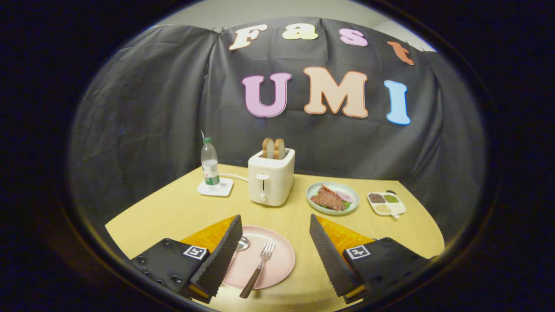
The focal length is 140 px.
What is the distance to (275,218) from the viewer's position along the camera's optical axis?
0.397 m

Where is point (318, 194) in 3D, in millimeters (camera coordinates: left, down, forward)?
(-135, 134, 475)

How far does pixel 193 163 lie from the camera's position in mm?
865

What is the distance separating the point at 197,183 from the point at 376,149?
0.914m

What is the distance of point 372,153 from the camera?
2.130 ft

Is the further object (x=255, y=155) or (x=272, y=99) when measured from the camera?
(x=272, y=99)

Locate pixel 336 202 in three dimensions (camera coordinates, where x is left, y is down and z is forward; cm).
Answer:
(-17.5, 14.8, 40.6)

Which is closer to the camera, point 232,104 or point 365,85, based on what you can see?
point 365,85

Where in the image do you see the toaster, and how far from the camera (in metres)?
(271,182), 0.424 metres

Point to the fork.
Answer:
(259,269)

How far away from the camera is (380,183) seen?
1.872 ft

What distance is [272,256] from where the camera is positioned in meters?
0.253

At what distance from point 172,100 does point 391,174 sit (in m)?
1.411

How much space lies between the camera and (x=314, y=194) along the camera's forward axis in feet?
1.652

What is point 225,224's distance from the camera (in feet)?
0.375

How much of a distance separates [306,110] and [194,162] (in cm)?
82.0

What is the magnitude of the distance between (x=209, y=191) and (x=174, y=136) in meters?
0.559

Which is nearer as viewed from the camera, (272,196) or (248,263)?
(248,263)

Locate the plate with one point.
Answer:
(277, 264)

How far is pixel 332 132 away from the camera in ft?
2.220
